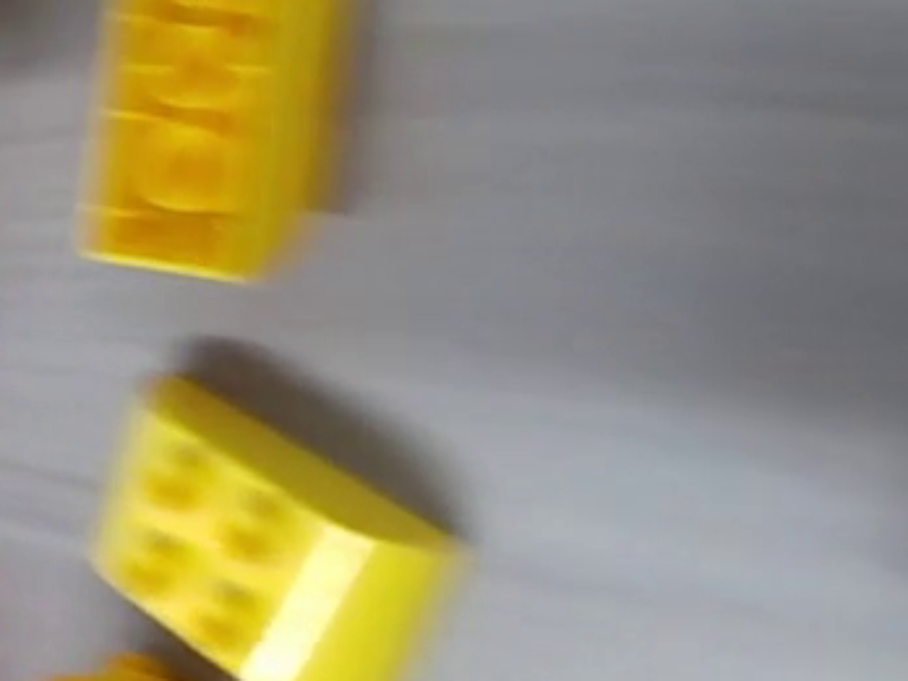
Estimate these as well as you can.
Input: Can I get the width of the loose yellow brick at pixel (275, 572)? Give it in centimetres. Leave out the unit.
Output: 3.7
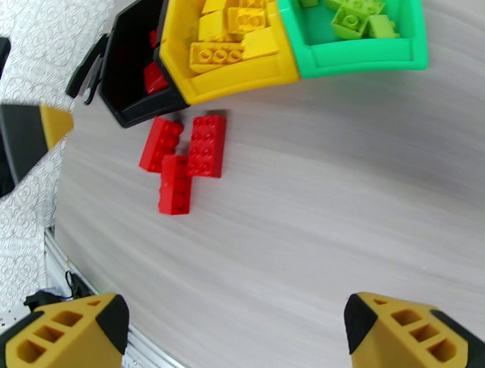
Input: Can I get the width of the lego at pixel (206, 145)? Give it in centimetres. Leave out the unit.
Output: 3.7
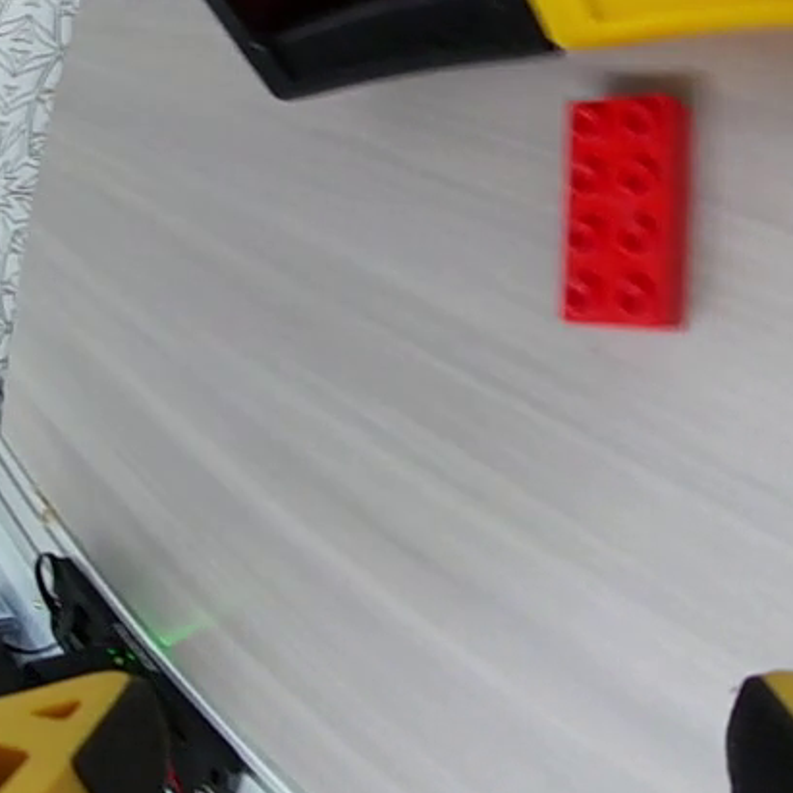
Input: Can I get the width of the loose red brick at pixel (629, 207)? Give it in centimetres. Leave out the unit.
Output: 3.6
